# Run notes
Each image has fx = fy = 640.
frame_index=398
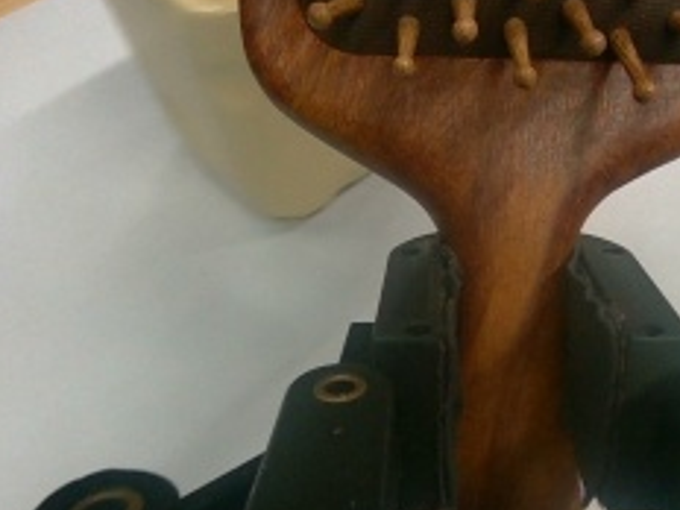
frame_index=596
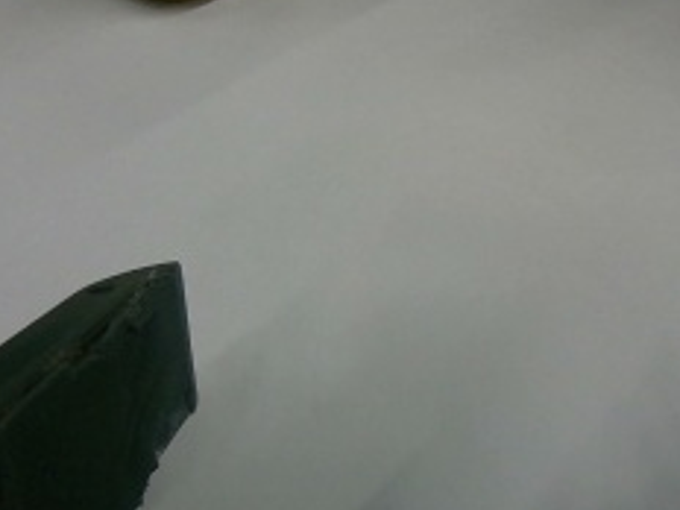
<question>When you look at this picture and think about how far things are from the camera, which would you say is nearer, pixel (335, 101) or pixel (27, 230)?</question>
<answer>Pixel (27, 230).</answer>
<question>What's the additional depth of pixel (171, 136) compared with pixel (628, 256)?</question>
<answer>0.044 meters.</answer>
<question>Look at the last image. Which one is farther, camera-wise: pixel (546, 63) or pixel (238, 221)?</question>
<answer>Pixel (546, 63).</answer>
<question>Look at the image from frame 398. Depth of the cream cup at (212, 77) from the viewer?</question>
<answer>0.200 meters.</answer>
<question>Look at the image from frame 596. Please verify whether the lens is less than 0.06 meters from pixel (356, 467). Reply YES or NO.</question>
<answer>NO.</answer>
